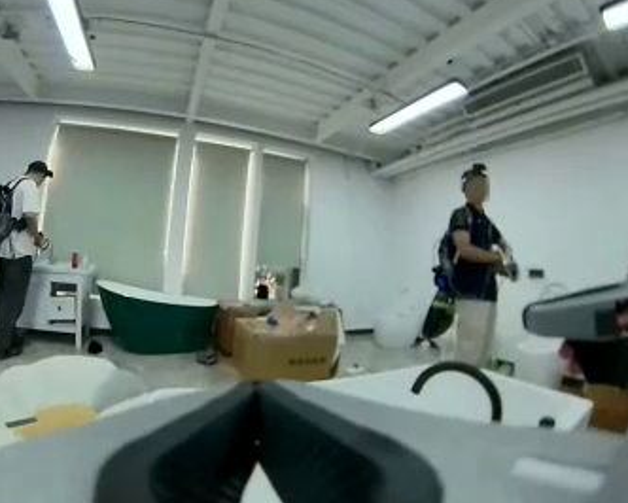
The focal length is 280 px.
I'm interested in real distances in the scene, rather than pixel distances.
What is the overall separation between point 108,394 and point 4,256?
1.473 metres

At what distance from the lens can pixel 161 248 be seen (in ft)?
9.335

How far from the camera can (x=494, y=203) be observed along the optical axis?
3.053 meters

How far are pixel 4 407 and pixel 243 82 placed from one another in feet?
10.143

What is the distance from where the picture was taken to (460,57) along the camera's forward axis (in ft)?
6.854

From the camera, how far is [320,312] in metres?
2.344

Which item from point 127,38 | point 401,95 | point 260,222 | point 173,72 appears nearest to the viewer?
point 127,38

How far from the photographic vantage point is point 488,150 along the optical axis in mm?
3079

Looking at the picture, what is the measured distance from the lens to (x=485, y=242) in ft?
6.094

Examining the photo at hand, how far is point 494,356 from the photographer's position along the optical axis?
2.842 metres

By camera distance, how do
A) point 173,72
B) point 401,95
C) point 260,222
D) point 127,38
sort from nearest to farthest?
point 127,38
point 173,72
point 401,95
point 260,222

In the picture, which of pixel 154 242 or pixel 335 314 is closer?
pixel 335 314

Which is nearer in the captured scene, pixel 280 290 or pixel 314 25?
pixel 314 25

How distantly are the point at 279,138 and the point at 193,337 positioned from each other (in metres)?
2.643

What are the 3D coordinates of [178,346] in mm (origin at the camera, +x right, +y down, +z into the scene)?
(-1240, 927, 2409)

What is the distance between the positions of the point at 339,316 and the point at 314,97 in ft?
7.369

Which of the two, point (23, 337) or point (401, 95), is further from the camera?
point (401, 95)

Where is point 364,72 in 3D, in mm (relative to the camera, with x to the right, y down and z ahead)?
(526, -1641, 2431)

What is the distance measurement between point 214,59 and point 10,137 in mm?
2458

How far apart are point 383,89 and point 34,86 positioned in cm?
347.7

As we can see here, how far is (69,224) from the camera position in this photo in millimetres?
2301

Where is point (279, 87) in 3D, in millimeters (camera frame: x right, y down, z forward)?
(-299, -1674, 2656)

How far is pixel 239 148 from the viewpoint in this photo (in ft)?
11.024
